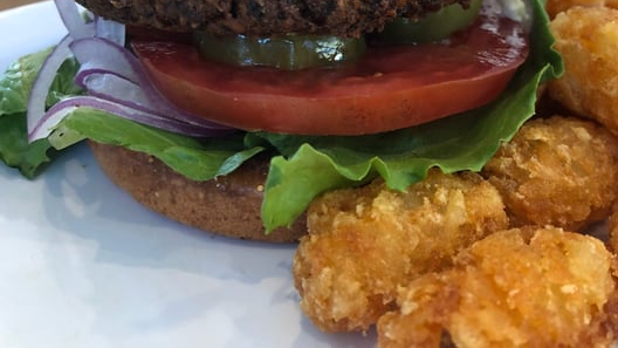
Along its longest axis, how long is the fried potato tot at [386, 244]?
4.3 centimeters, roughly.
Let me know the length of the tomato slice at [345, 86].
That's around 7.6 centimeters.
I want to know how far the bottom bun at [198, 197] is from the camera.
It's about 24.2 centimeters away.
What's the actual width across the fried potato tot at [386, 244]?
Around 2.1 centimeters, I'd say.
When you look at this photo, can you tell me which of the two, the red onion slice at [104, 81] or the fried potato tot at [386, 244], is positioned farther away from the camera that took it?
the red onion slice
